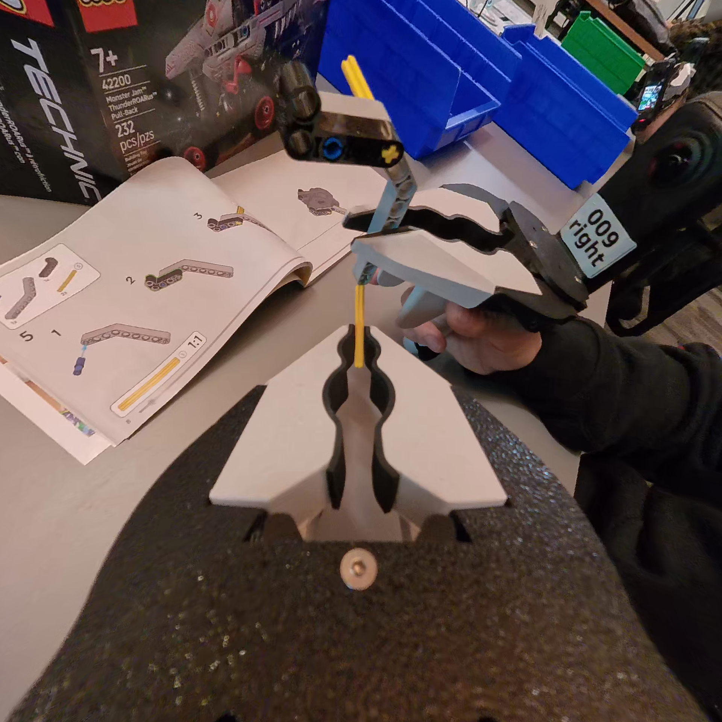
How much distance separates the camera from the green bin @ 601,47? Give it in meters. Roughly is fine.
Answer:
1.03
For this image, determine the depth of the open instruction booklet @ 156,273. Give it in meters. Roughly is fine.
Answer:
0.20
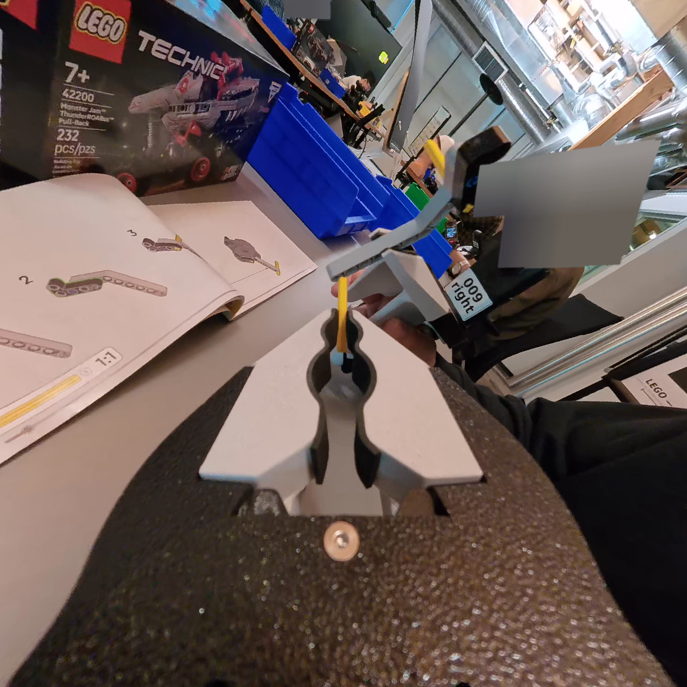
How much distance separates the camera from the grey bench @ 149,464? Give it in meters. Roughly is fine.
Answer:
0.07
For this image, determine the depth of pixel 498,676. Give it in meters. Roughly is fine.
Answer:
0.04
